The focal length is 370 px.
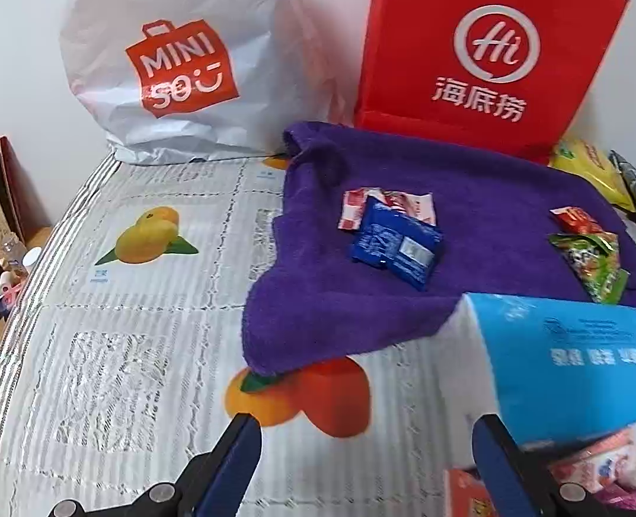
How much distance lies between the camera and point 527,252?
0.286m

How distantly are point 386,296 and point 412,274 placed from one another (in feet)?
0.175

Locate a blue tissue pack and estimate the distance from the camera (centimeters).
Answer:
(563, 364), 14.5 centimeters

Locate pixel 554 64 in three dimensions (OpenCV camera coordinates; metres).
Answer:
(0.218, -0.207, 0.268)

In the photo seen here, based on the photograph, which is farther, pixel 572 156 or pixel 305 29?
pixel 572 156

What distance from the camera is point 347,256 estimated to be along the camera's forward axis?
0.245 meters

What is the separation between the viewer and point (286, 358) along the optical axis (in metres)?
0.193

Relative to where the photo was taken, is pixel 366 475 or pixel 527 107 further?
pixel 527 107

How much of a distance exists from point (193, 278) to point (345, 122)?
265 millimetres

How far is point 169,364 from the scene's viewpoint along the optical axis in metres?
0.200

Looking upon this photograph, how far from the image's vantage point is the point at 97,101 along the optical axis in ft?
0.939

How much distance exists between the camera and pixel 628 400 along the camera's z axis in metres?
0.132

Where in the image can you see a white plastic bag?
(178, 44)

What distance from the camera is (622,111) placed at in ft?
1.297

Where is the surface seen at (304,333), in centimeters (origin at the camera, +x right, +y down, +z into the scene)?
(-0.8, 4.0, 19.2)

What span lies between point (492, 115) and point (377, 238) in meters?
0.210

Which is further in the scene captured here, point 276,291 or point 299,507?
point 276,291

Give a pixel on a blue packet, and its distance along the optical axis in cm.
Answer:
(397, 246), 24.3 cm

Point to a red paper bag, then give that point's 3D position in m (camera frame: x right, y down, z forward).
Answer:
(486, 44), at (0.145, -0.210, 0.274)

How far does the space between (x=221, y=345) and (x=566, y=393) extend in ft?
0.635

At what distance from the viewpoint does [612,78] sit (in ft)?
1.194
